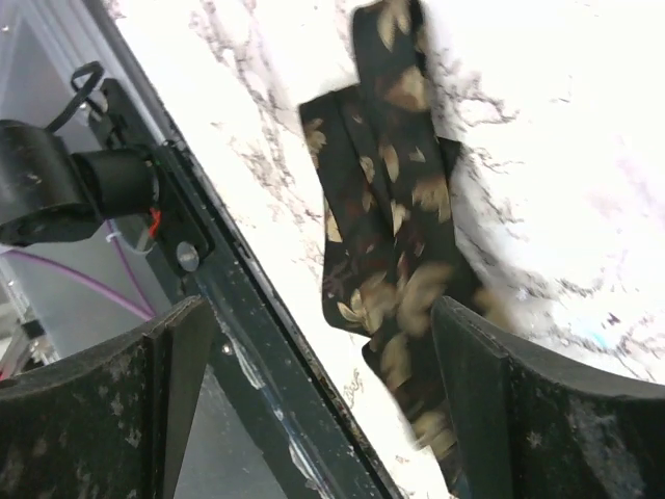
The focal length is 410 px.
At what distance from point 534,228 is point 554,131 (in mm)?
52

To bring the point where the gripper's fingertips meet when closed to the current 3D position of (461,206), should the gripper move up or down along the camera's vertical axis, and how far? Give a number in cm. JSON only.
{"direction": "up", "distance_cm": 4.7}

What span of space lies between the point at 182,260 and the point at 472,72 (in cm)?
30.6

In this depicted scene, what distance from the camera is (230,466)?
471 mm

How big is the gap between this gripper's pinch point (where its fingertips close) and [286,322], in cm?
21.7

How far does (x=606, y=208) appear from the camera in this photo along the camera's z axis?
204 mm

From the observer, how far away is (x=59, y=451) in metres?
0.068

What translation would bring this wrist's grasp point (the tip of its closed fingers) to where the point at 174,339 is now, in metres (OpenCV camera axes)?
(-0.040, 0.005, -0.035)

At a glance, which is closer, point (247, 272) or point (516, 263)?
point (516, 263)

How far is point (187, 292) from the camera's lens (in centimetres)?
42.2

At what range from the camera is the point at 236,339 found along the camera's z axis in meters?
0.399

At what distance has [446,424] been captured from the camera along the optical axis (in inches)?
9.31

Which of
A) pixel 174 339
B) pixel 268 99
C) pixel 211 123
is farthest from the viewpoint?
pixel 211 123

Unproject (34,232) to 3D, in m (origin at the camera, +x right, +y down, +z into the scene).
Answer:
(-0.225, -0.015, 0.301)

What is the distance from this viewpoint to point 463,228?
248 millimetres

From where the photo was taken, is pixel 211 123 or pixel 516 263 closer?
pixel 516 263

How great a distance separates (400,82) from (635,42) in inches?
4.16

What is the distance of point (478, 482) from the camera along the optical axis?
0.101m

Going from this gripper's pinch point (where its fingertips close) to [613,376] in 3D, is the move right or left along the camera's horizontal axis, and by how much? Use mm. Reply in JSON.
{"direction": "right", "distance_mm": 57}

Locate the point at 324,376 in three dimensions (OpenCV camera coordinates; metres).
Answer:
(-0.010, 0.107, 0.352)

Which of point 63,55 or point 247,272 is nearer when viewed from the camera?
point 247,272

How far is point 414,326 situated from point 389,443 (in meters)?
0.154

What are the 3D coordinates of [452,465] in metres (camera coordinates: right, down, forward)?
(0.081, 0.148, 0.281)

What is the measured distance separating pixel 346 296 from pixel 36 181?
23.6cm

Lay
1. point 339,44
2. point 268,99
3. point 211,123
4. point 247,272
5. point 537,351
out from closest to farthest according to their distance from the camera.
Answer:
point 537,351 → point 339,44 → point 268,99 → point 211,123 → point 247,272

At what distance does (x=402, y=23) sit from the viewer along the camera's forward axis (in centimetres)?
20.4
